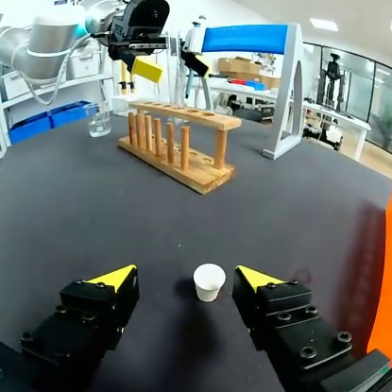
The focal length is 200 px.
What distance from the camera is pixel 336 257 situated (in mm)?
162

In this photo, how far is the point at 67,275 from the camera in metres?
0.143

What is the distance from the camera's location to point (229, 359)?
0.097m

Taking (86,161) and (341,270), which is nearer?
(341,270)

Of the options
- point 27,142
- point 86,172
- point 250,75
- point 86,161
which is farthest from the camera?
point 250,75

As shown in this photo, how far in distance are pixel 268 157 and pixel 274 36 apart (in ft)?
0.813

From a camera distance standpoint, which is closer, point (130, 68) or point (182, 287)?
point (182, 287)

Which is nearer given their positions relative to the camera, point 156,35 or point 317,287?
point 317,287

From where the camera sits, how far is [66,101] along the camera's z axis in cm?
174.3

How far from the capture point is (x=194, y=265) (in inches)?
6.42

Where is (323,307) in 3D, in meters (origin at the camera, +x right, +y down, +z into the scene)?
(0.107, 0.092, 0.121)

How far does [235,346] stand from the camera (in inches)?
4.14

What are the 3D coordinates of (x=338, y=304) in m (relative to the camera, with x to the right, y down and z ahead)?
(0.124, 0.093, 0.120)

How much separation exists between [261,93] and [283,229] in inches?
80.08

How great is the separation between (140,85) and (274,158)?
2.555 meters

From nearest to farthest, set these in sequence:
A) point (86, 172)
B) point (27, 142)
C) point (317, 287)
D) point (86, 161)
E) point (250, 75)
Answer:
point (317, 287) → point (86, 172) → point (86, 161) → point (27, 142) → point (250, 75)

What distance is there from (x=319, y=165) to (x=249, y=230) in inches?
9.85

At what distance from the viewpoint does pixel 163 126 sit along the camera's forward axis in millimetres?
487

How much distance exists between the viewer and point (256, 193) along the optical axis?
0.824 ft

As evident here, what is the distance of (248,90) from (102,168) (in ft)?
6.607

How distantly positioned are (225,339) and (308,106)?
187.1cm

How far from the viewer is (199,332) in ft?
0.377

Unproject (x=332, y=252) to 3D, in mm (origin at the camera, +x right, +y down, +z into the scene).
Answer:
(145, 59, 167)
